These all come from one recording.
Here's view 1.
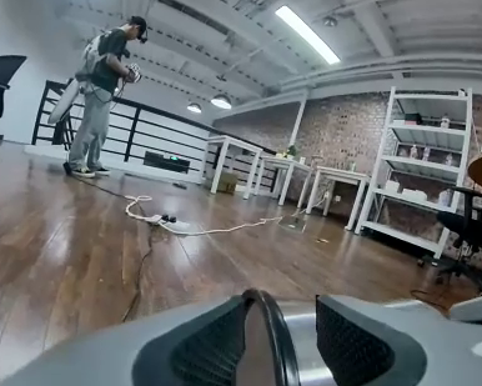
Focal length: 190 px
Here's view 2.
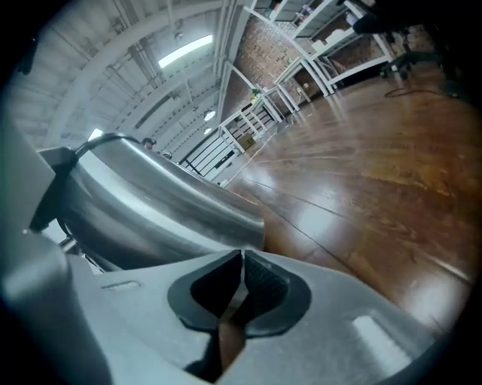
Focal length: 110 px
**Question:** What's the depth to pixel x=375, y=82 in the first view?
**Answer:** 2.59 m.

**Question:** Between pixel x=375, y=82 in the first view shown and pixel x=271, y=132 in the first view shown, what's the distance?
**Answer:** It's about 2.75 m.

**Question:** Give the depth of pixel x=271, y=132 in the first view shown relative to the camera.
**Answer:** Depth: 4.84 m.

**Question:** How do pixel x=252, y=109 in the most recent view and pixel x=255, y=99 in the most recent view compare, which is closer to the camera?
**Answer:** Pixel x=255, y=99 in the most recent view is closer.

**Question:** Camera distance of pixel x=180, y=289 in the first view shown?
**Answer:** Roughly 0.50 m from the viewpoint.

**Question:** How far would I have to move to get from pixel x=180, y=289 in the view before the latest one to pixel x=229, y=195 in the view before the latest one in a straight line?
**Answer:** Around 2.16 m.

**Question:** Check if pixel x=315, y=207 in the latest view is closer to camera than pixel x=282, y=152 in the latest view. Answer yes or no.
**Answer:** yes

